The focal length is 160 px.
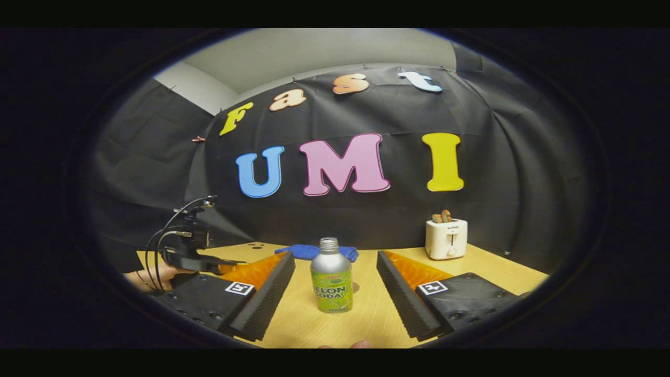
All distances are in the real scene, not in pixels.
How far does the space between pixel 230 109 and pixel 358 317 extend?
1245mm

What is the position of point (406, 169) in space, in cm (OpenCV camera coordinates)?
(30.0, -14.9, 60.5)

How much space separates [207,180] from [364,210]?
0.87 m

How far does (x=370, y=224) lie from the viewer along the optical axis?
669 millimetres

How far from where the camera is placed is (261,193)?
0.78 m

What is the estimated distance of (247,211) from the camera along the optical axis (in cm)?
83.2

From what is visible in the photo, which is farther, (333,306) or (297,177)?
(297,177)

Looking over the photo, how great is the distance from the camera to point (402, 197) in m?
0.62

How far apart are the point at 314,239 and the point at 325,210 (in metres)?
0.17

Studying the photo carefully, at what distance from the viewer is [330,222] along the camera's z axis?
712 mm

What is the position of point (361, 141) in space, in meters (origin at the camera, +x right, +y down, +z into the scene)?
(0.114, -0.294, 0.641)

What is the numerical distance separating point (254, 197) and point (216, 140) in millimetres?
484

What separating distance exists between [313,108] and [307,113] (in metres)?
0.05

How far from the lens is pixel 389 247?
65.9 cm

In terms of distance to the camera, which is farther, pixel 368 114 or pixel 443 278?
pixel 368 114

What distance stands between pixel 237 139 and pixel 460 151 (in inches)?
46.53

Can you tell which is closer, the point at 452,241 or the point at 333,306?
the point at 333,306

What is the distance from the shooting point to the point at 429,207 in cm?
59.2

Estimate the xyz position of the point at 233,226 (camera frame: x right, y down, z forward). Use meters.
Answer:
(-0.624, 0.179, 0.800)

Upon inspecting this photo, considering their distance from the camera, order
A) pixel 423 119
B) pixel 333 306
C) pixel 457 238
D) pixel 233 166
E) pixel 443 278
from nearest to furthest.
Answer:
pixel 443 278
pixel 333 306
pixel 457 238
pixel 423 119
pixel 233 166

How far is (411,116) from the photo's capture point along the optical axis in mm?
565

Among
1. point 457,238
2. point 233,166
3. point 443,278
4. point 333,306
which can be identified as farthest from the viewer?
point 233,166

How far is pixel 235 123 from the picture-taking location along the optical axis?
68.3 centimetres
